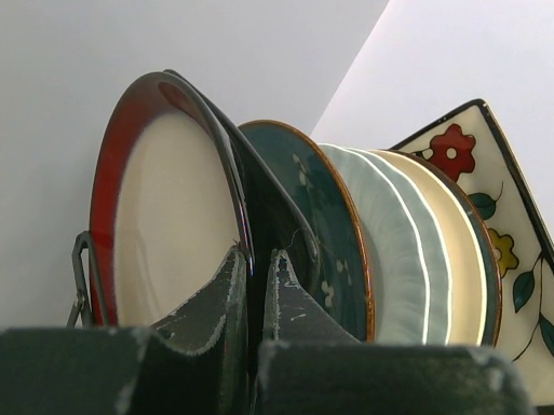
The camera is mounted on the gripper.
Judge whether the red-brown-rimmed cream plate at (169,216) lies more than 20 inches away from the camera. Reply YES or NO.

NO

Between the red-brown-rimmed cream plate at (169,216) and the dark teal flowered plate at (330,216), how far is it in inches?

roughly 3 inches

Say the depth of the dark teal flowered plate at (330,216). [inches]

roughly 8 inches

